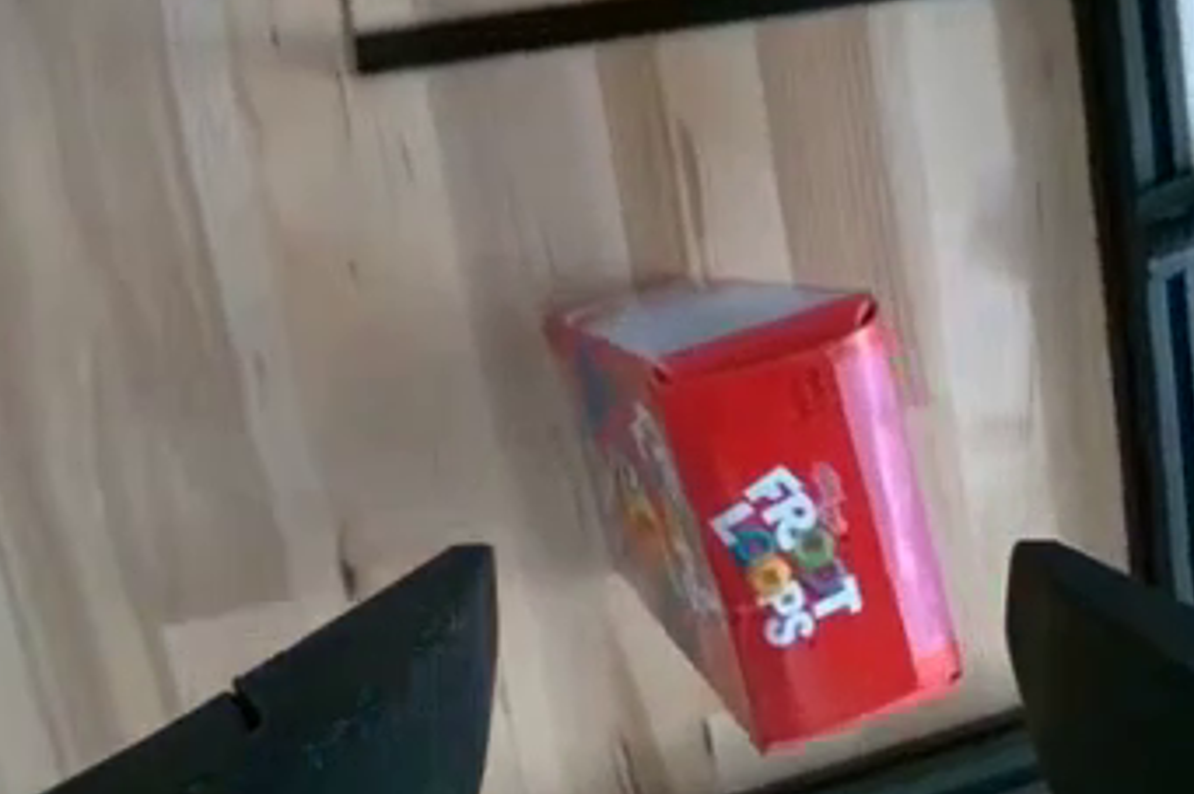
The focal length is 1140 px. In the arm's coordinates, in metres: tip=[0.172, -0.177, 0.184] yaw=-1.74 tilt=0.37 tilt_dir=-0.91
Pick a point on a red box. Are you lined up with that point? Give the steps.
Red box: pixel (733, 376)
Where the gripper would land: (508, 401)
Error right in the picture ~ 0.021 m
Error up in the picture ~ 0.015 m
Picture right, in the arm's axes = (cos(yaw), sin(yaw)) = (cos(-1.74), sin(-1.74)) = (-0.168, -0.986)
Picture up, in the arm's axes = (-sin(yaw), cos(yaw)) = (0.986, -0.168)
Move = error right * picture right + error up * picture up = 0.021 * (-0.168, -0.986) + 0.015 * (0.986, -0.168) = (0.011, -0.023) m
Goal = tip + move = (0.172, -0.177) + (0.011, -0.023) = (0.183, -0.200) m
Distance to move = sqrt(0.011**2 + (-0.023)**2) = 0.025 m
Lined up (within 0.02 m)? 0.025 >= 0.02, so no
